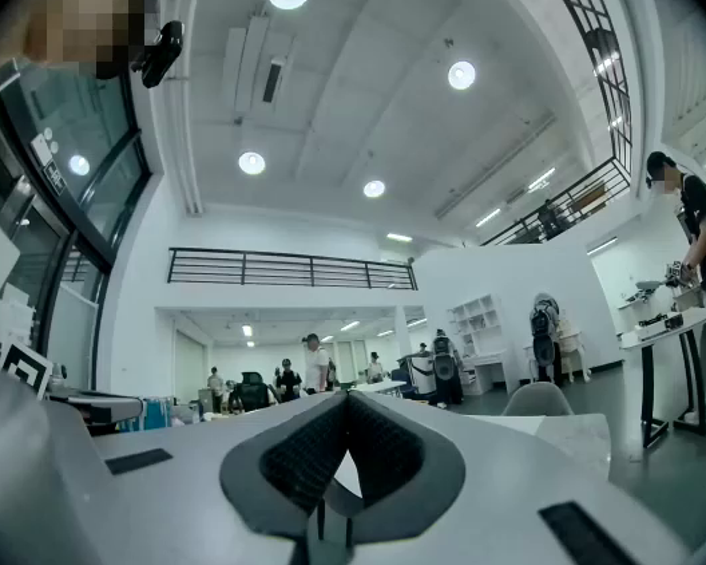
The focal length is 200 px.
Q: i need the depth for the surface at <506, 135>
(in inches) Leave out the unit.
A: 170.2
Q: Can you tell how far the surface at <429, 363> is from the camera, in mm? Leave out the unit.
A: 3894
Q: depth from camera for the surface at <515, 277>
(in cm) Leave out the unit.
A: 327.6
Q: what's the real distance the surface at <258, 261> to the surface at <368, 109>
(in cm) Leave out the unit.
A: 426.1
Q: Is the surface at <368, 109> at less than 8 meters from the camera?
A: Yes.
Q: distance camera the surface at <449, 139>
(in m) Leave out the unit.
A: 4.629
